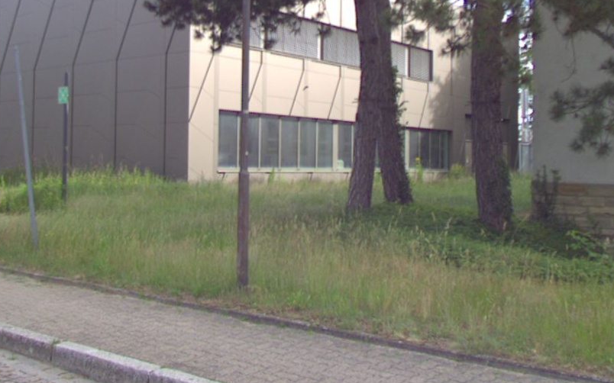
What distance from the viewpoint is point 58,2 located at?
99.4ft

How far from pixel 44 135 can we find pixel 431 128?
64.7ft

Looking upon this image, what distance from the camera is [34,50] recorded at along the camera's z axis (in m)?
31.3

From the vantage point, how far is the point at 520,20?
9.02m

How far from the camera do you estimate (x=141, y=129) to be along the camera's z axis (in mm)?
27276

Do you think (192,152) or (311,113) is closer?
(192,152)

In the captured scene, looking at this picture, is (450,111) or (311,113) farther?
(450,111)

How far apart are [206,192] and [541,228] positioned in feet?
31.0

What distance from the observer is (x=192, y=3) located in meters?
12.2

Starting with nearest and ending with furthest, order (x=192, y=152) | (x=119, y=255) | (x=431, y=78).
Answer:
(x=119, y=255), (x=192, y=152), (x=431, y=78)

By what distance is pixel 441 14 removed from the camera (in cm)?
901

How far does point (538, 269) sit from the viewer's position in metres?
9.17

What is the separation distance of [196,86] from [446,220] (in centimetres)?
1291

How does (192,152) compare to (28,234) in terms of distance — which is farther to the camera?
(192,152)

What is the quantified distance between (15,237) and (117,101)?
1838 centimetres

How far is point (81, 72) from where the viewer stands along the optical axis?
96.4 feet

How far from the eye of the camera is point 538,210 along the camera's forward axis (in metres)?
22.4

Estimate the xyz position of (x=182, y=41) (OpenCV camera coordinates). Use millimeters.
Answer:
(-4351, -5096, 26058)

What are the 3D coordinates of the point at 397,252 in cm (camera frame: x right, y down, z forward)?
(102, 67, 897)

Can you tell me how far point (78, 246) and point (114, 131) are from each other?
1885cm

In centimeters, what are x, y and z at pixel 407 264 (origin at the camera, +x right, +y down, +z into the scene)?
(121, 86, 962)

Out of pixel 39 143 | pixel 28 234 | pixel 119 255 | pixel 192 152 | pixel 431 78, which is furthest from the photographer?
pixel 431 78

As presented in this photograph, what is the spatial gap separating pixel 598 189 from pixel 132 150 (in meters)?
16.1
